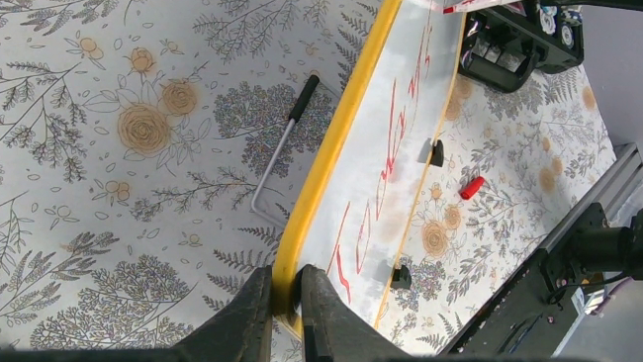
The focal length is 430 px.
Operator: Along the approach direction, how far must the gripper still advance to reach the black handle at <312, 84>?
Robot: I'd say 28.5 centimeters.
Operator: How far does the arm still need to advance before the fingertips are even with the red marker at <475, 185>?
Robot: 28.8 centimeters or so.
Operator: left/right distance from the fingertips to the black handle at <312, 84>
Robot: That's 1.5 centimeters right.
